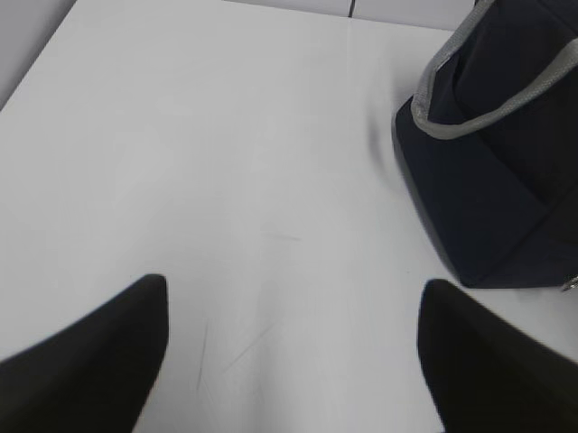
Q: Which lateral direction should the end effector move to get clear of the bag near (x=486, y=130)?
A: left
Q: quick check: gripper to the left of the grey strap handle near (x=564, y=62)? (yes/no)
A: yes
Q: If the gripper moves 20 cm forward, will its fingertips undershoot the bag near (x=486, y=130)? (yes/no)
A: yes
Q: Would the fingertips stop short of being level with the grey strap handle near (x=564, y=62) if the gripper moved 50 cm the way it points? (yes/no)
A: no
